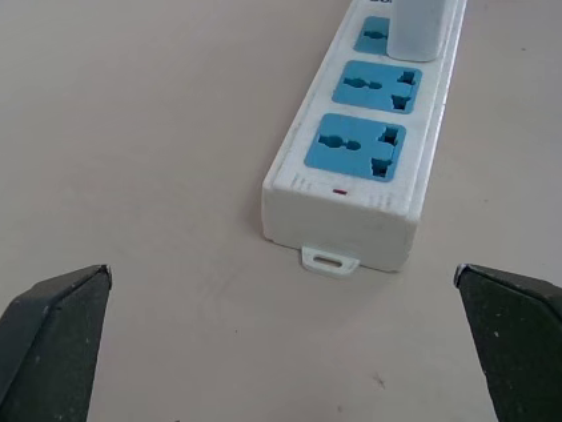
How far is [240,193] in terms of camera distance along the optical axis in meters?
0.234

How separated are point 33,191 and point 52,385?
188 millimetres

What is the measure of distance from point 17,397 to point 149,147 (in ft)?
0.670

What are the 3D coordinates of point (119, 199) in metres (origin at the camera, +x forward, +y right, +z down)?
(0.231, -0.072, -0.005)

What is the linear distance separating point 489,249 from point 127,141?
17.1cm

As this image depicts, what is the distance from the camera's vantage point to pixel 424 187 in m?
0.191

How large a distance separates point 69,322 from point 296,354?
0.117 m

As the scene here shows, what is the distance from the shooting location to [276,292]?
0.200 m

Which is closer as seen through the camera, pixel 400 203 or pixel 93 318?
pixel 93 318

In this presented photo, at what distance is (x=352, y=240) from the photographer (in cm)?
19.7

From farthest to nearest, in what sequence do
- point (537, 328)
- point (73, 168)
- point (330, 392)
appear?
point (73, 168)
point (330, 392)
point (537, 328)

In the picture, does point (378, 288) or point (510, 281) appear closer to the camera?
point (510, 281)

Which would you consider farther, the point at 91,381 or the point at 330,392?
the point at 330,392

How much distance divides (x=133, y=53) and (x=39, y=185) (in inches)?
4.31

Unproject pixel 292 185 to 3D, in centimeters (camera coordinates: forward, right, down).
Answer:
(18.9, 0.4, -0.9)

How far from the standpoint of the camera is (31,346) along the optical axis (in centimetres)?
6.3

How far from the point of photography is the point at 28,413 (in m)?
0.061

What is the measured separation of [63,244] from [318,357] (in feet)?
0.379

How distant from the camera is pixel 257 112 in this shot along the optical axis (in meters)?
0.270

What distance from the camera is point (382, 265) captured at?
20.3cm

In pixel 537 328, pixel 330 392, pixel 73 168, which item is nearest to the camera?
pixel 537 328

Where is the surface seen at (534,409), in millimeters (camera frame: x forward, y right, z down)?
(79, 37, 29)

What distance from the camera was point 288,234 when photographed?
0.206m
